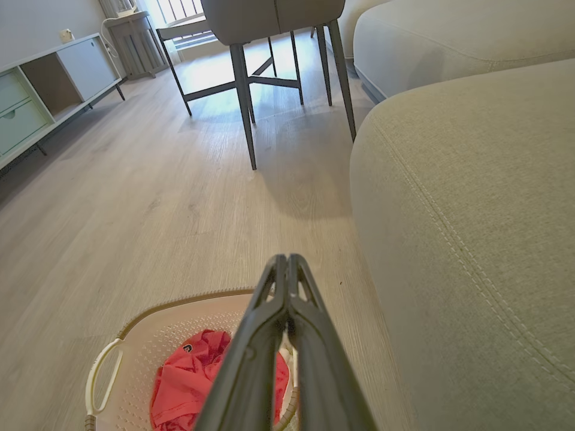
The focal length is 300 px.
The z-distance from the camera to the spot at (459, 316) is 26 centimetres.
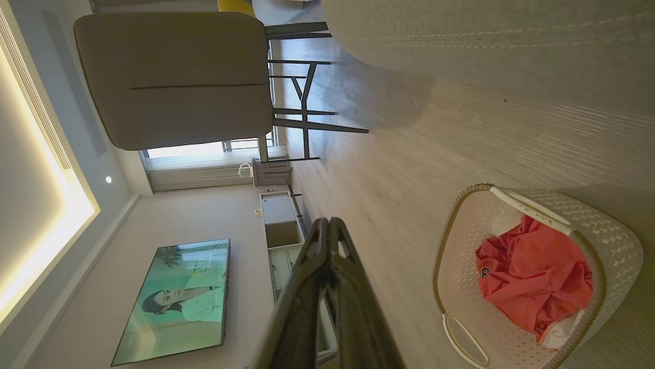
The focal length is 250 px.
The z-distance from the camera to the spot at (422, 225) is 80 centimetres.
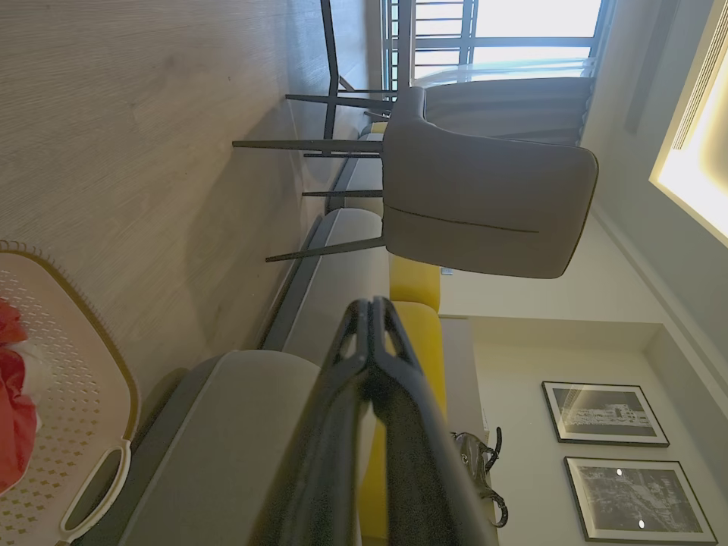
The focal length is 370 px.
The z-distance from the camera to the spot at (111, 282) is 63 centimetres.
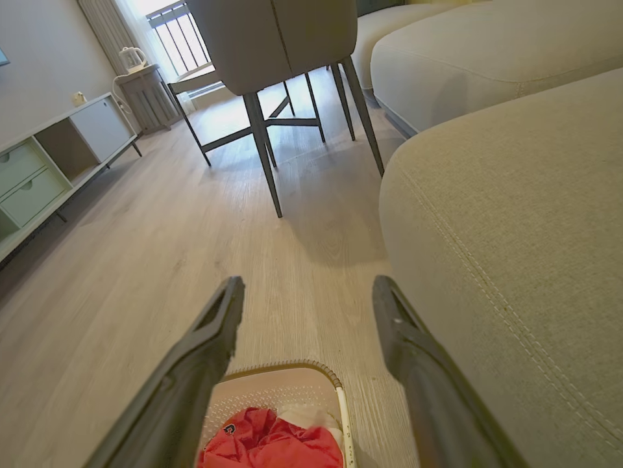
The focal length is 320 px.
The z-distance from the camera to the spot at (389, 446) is 49 centimetres.
